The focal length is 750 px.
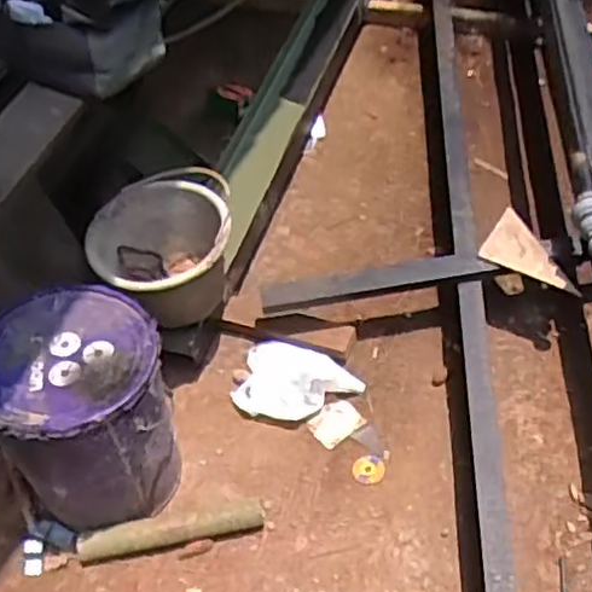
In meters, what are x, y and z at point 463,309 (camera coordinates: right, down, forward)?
(0.372, 0.031, 1.642)

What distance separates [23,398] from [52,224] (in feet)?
1.378

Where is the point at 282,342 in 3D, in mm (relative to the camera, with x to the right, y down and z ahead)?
(-29, 103, 1646)

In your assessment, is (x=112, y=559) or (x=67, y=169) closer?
(x=112, y=559)

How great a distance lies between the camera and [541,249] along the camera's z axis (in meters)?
1.583

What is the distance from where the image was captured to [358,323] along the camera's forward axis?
173.7 cm

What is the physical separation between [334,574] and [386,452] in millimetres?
268

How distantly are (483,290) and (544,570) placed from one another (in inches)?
24.22

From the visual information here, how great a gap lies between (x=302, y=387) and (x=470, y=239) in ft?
1.712

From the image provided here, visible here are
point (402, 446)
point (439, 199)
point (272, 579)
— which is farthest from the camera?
point (439, 199)

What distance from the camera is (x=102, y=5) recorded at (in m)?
1.222

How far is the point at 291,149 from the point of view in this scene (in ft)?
7.303

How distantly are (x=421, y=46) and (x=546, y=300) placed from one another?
142.2cm

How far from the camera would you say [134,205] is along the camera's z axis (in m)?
1.653

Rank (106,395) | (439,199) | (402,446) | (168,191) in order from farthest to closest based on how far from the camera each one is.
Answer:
(439,199)
(168,191)
(402,446)
(106,395)

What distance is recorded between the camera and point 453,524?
4.486ft

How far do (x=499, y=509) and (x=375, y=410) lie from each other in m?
0.342

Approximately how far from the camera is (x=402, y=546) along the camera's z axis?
1359 millimetres

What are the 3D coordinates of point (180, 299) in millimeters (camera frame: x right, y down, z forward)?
(-238, 9, 1601)

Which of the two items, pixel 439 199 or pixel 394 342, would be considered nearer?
pixel 394 342

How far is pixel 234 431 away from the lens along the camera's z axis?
1561 mm

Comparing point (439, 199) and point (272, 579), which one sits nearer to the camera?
point (272, 579)

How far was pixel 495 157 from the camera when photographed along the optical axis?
2.076m
